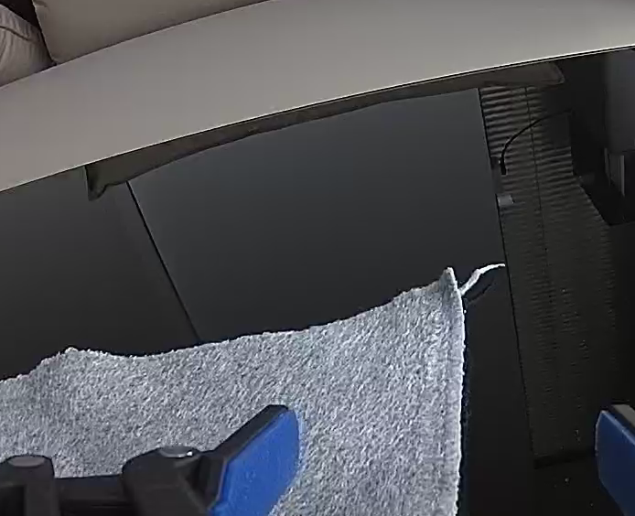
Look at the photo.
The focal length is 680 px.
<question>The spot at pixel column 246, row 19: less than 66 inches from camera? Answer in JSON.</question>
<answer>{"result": true}</answer>
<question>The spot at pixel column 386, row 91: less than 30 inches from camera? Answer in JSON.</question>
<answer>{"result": true}</answer>
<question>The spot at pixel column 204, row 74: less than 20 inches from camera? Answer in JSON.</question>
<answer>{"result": false}</answer>
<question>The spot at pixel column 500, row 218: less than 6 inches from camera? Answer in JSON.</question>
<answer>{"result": false}</answer>
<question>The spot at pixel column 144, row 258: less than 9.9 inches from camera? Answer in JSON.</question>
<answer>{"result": false}</answer>
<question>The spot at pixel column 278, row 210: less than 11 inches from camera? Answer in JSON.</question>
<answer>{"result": false}</answer>
